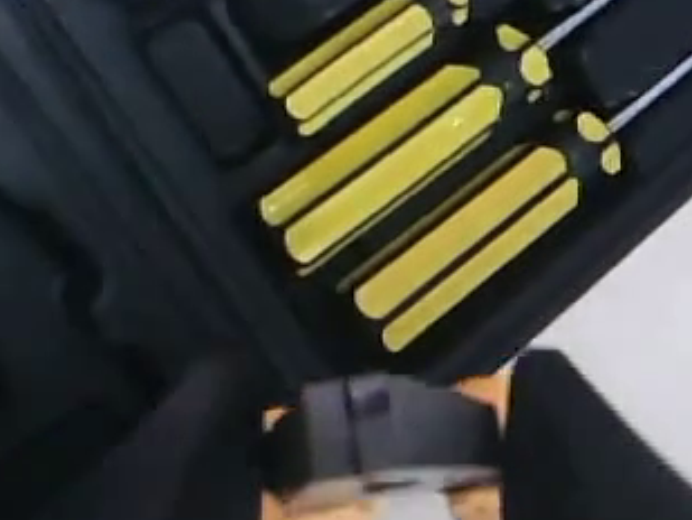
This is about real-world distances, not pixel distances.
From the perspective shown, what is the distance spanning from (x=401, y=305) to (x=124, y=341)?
0.060 metres

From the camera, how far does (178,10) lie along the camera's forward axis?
8.23 inches

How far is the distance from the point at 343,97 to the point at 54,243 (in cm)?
6.4

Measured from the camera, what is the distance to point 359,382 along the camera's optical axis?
0.106 metres

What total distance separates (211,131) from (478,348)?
0.238ft

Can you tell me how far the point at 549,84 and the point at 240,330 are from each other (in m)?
0.091

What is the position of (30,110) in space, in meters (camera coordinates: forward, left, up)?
(0.198, 0.057, 0.027)

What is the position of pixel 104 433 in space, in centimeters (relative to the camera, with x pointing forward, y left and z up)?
(21.6, 4.6, -3.3)

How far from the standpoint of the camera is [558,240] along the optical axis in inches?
9.84

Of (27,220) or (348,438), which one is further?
(27,220)

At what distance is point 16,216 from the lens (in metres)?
0.203

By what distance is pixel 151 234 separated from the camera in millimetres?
208

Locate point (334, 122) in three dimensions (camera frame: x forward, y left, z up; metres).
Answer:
(0.227, 0.002, 0.028)

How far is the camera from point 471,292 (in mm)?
240

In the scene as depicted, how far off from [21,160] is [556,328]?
0.151 m

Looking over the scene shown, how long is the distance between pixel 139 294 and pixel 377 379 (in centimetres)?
10.9

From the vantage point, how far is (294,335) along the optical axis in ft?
0.724

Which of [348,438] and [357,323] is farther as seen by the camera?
[357,323]

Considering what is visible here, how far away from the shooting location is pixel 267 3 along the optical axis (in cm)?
22.0

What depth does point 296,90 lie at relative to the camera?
0.717 feet
